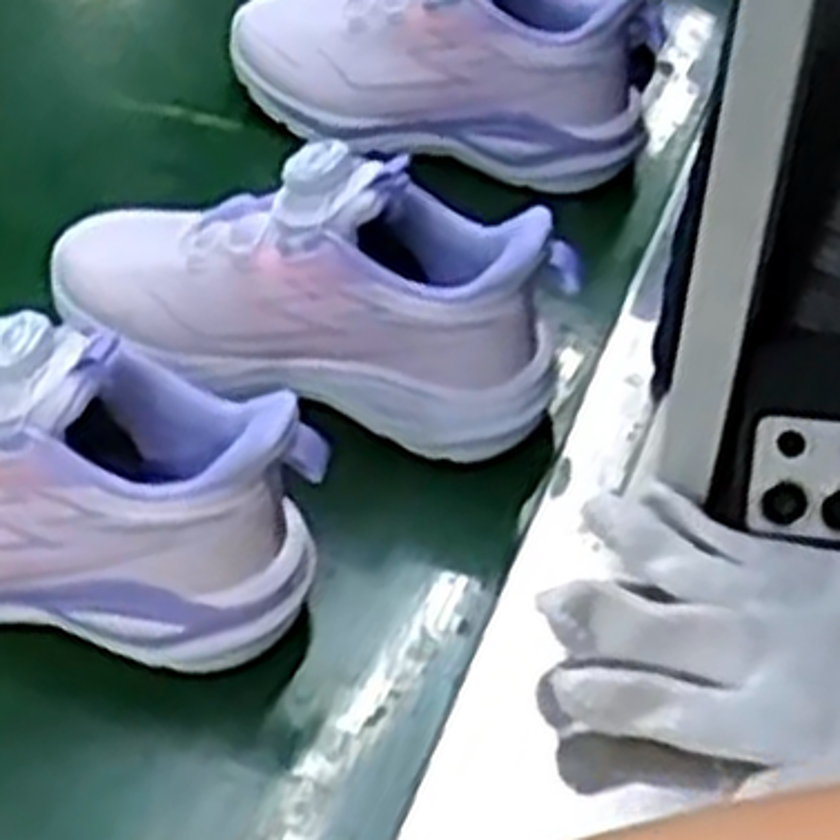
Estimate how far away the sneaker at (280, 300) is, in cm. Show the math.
Edge pixels: (55, 240), (552, 397)
Physical size across the view ~ 21.5 cm
Apparent size = sqrt((552 - 55)**2 + (397 - 240)**2) = 521 px
Focal length ~ 1590 px
Distance from the camera = focal length * physical size / apparent size = 1590 * 21.5 / 521 = 65.6 cm
